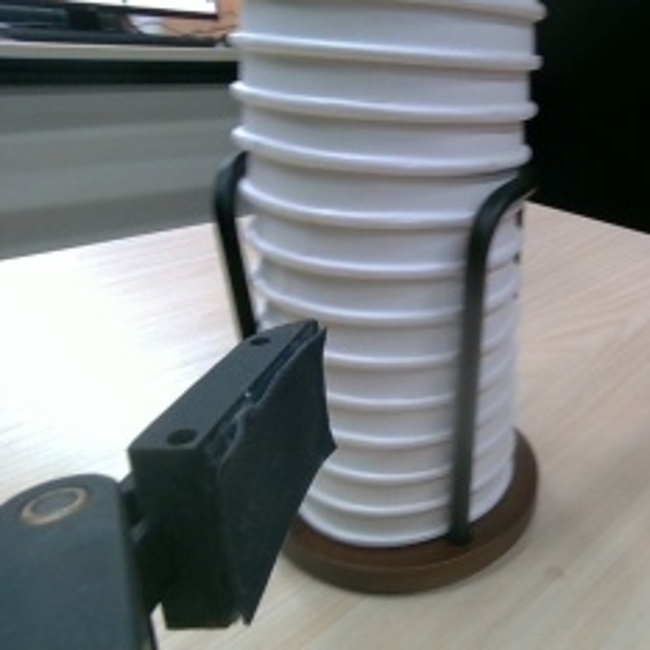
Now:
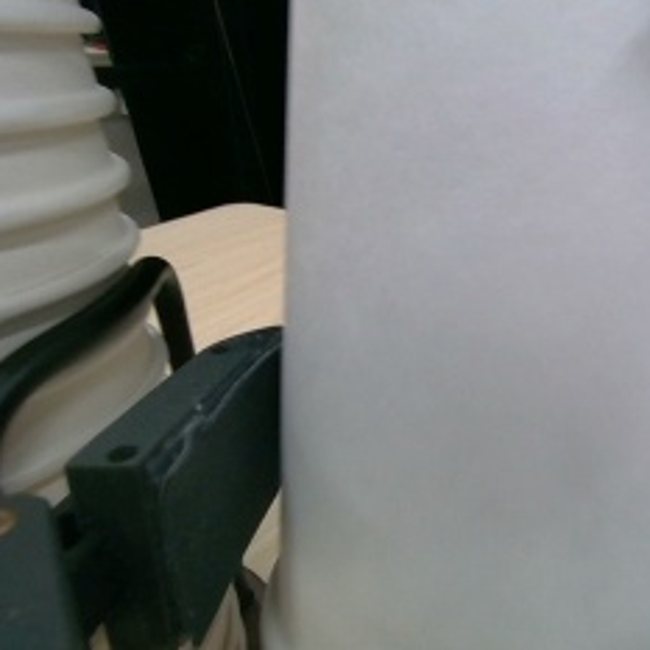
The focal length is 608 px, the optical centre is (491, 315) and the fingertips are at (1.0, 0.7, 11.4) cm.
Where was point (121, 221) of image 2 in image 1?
[520, 145]
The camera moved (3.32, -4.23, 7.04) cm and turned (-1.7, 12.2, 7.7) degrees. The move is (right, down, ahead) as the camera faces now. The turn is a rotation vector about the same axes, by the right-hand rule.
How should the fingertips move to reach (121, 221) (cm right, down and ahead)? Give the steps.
Same point in image 1: (520, 145)
Lens distortion: small
Without the rotation = (520, 145) rotated by (1.7, -12.2, -7.7) degrees = (365, 129)
Disparity in x = 365 - 121 = 244 px
Pixels from centre = 365 - 491 = -126 px
Depth = (focal length × move right - pixels from centre × move ahead) / disparity = (608 × 3.32 - (-126) × 7.04) / 244 = (2018.56 - (-887.04)) / 244 = 2905.6 / 244 = 11.9 cm
Right of the camera = (x - centre x) × depth / focal length = (121 - 491) × 11.9 / 608 = -7.2 cm
Down from the camera = (y - centre y) × depth / focal length = (221 - 315) × 11.9 / 608 = -1.8 cm
From the fingertips = (right, down, depth) - fingertips = (-7.2, -1.8, 11.9) - (1.0, 0.7, 11.4) = (-8.2, -2.5, 0.5) cm
Between the fingers? no
